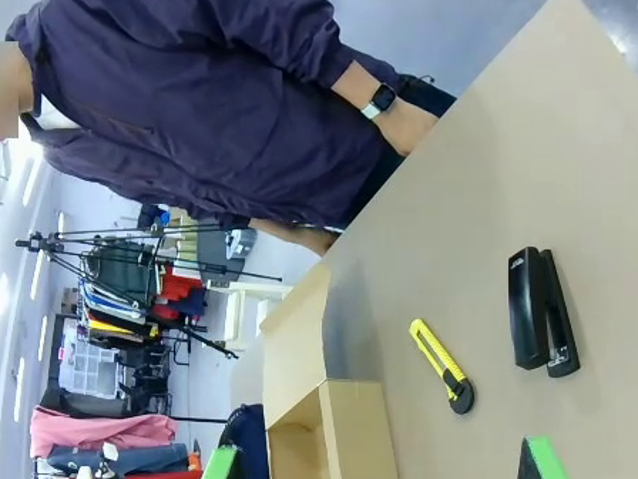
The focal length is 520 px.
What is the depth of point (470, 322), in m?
0.564
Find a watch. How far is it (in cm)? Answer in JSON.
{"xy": [383, 96], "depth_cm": 75.1}
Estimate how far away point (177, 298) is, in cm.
500.5
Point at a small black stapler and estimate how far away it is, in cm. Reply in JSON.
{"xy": [539, 320], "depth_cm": 43.0}
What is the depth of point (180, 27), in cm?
58.8
